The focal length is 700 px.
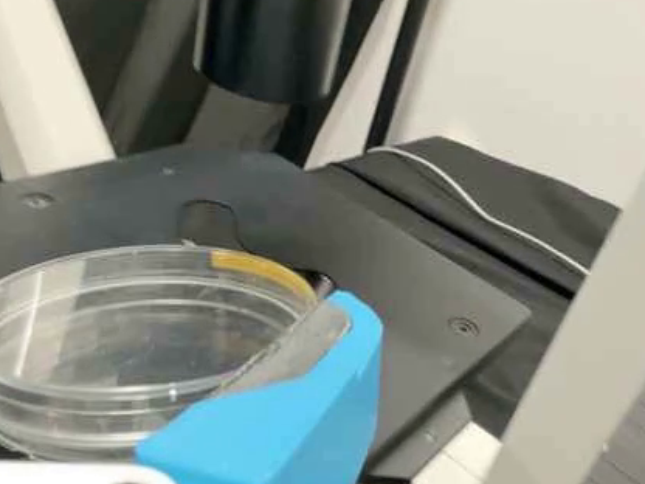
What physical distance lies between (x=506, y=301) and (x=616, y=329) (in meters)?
0.14

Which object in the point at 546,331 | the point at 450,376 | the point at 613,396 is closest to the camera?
the point at 613,396

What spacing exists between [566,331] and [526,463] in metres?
0.04

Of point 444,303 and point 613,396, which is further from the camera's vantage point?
point 444,303

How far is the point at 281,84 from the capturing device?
21.1 cm

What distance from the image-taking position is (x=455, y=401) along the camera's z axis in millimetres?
246

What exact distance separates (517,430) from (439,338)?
3.05 inches

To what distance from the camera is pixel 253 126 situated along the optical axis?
113.1cm

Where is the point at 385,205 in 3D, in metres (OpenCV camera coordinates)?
(0.069, -0.040, 0.766)

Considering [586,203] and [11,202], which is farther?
[586,203]

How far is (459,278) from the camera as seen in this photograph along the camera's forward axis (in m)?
0.30

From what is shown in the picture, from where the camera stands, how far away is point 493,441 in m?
0.23

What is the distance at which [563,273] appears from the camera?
716 mm

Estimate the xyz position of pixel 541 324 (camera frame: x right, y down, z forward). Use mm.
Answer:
(197, 75, 623)

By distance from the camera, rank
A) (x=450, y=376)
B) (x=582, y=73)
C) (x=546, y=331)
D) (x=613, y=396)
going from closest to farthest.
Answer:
(x=613, y=396)
(x=450, y=376)
(x=546, y=331)
(x=582, y=73)

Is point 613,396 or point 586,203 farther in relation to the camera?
point 586,203

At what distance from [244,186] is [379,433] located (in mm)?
145

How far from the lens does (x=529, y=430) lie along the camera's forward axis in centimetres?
18.0

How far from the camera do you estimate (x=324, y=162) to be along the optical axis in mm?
1132

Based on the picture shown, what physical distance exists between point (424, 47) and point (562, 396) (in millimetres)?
876

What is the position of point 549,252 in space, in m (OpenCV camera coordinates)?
(0.245, 0.011, 0.748)

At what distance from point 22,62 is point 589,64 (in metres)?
0.73

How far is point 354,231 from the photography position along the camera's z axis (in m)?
0.31
